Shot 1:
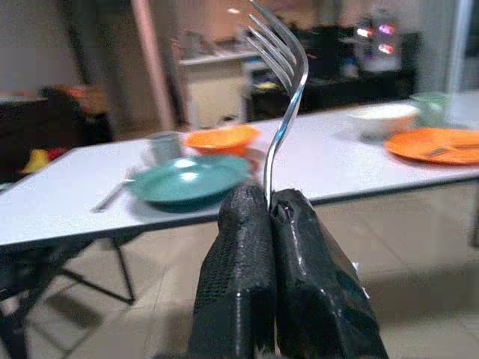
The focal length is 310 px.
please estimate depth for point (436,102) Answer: 718 millimetres
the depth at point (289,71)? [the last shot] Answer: 120 millimetres
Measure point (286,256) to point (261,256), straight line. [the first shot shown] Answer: 6 millimetres
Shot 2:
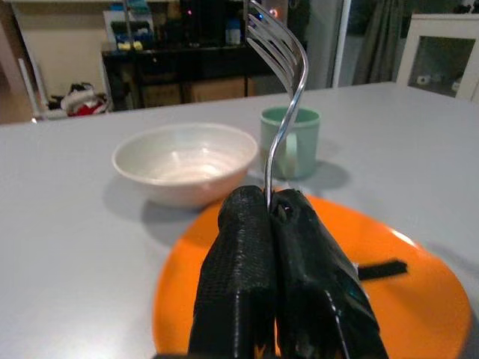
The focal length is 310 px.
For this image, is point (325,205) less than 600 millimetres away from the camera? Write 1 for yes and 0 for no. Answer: 1
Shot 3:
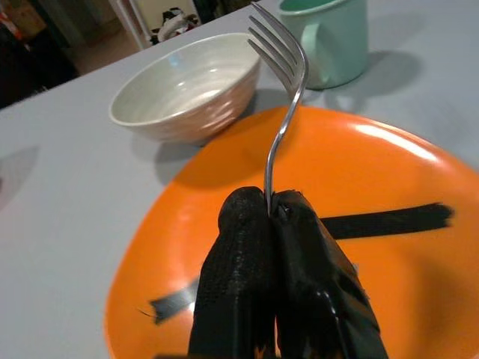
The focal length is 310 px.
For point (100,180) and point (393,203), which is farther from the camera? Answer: point (100,180)
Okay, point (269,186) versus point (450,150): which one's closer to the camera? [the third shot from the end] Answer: point (269,186)
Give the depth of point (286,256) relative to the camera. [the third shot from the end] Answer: 65 millimetres
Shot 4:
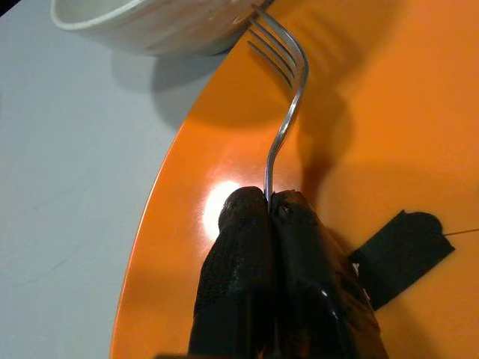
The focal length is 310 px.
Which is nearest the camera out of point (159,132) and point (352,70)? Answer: point (352,70)
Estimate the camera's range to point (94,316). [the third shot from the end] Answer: 227 millimetres
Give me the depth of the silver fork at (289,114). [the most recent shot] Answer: 105 millimetres
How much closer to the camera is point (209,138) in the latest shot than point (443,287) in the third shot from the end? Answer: 108 millimetres
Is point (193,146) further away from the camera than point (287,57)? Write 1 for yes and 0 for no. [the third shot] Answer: 1
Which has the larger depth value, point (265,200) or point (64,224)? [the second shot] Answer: point (64,224)
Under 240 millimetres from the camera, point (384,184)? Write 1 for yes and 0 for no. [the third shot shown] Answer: 1
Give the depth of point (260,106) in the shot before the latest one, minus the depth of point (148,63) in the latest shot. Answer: 90 millimetres
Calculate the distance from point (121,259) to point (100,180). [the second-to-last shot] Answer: 124 millimetres
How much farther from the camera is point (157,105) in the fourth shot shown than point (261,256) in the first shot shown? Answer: 132 millimetres
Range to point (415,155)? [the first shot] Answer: 567 millimetres
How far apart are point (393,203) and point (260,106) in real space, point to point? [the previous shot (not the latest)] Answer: 175 millimetres
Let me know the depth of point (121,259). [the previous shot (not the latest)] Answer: 233 millimetres
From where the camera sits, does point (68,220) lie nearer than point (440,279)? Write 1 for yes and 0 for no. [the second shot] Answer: 0
